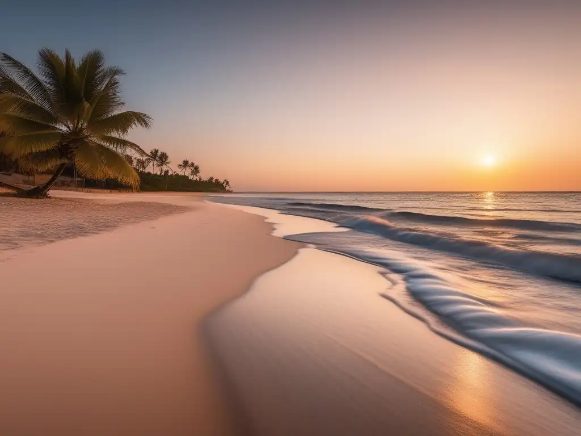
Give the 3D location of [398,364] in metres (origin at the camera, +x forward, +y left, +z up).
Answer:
(2.11, -0.76, -1.02)

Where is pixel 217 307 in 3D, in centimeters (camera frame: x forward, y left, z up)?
(303, 73, -90)

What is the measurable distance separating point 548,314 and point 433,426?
105 inches

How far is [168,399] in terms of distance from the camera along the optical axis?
157cm

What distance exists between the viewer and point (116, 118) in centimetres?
1619

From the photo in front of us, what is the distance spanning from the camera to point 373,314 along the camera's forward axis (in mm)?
3031

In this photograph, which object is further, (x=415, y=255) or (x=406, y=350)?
(x=415, y=255)

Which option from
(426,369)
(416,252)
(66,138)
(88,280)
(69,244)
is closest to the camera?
(426,369)

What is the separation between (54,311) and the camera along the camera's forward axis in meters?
2.61

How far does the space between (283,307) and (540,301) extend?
3.16 metres

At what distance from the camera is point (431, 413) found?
5.23ft

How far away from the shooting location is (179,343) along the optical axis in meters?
2.20

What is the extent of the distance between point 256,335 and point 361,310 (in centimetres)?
121

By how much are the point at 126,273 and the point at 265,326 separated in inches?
90.9

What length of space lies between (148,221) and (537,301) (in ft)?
35.2

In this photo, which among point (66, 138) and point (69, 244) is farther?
point (66, 138)

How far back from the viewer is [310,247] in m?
6.99

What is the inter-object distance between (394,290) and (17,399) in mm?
3619

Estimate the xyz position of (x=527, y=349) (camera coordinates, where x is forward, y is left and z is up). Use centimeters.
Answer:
(234, -185, -103)

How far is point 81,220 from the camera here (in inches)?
368

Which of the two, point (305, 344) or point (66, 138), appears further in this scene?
point (66, 138)

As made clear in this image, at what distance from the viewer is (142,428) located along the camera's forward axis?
1.37 meters

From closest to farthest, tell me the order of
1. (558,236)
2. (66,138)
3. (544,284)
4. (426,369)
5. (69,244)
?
(426,369) < (544,284) < (69,244) < (558,236) < (66,138)
